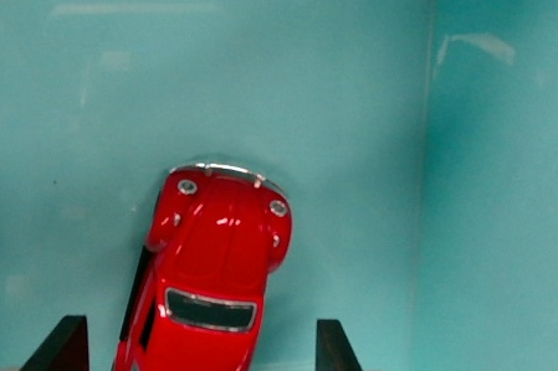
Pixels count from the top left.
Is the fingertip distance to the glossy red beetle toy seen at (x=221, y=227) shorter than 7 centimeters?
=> Yes.
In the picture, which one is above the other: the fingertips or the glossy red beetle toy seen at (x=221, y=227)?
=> The glossy red beetle toy seen at (x=221, y=227).
